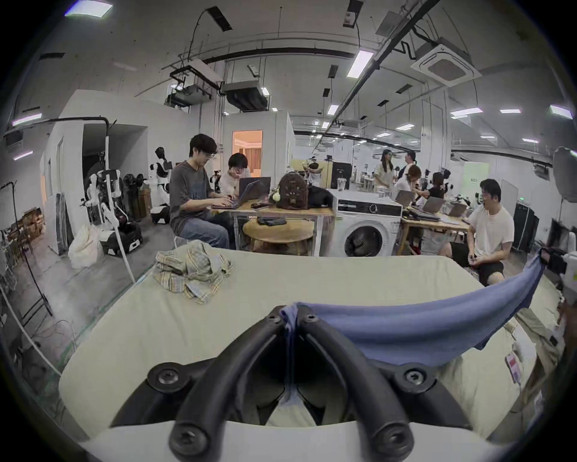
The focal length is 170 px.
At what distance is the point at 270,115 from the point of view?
5.063 metres

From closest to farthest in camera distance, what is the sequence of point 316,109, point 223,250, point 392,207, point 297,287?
point 297,287 < point 223,250 < point 392,207 < point 316,109

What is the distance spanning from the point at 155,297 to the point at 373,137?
9284mm

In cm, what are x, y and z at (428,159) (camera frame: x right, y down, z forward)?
(501.9, -259.7, 447.7)

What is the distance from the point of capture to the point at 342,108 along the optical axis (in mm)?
5332

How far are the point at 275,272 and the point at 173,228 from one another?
3.714ft

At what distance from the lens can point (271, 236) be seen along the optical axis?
1.590 meters

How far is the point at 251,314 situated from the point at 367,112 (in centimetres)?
922.3

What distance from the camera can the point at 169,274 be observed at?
2.043 feet

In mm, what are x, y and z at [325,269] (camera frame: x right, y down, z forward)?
(187, 194, 852)

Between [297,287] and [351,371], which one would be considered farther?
[297,287]

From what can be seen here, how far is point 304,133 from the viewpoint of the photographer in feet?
22.335

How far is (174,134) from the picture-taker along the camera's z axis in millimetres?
3778

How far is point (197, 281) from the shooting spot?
611mm

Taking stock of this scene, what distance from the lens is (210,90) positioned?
3.913 meters

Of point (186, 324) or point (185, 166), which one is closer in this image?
point (186, 324)

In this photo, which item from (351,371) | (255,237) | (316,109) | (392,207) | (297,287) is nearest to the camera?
(351,371)

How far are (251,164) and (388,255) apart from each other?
5.816 metres

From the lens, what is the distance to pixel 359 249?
142.6 centimetres

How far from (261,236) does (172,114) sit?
16.770 ft

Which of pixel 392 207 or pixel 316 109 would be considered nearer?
pixel 392 207

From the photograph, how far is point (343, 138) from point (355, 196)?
7.035 meters

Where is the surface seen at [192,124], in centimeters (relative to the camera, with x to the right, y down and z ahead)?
(-322.6, -357.0, 442.8)
